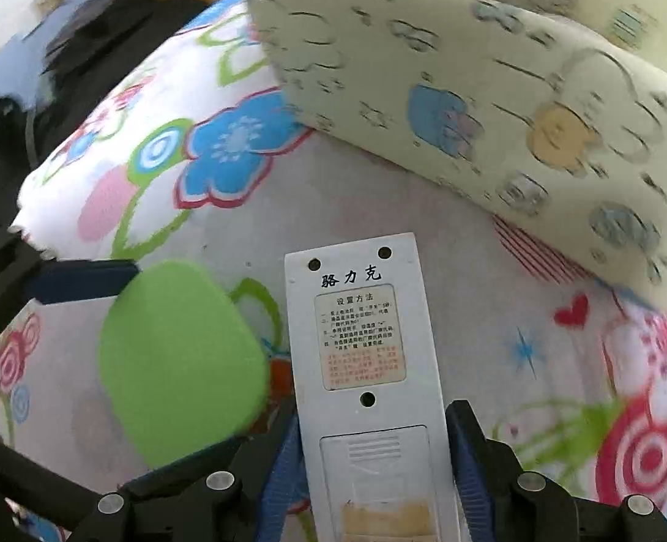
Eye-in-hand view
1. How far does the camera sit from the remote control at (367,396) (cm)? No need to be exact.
It's roughly 10 cm from the lens.
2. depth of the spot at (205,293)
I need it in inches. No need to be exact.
About 6 in.
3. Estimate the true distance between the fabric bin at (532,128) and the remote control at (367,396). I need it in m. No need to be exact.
The distance is about 0.09 m.
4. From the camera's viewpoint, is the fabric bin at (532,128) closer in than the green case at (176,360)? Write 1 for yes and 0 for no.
1
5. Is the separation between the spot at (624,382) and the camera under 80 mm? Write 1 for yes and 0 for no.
0
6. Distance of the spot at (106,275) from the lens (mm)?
Around 152 mm.
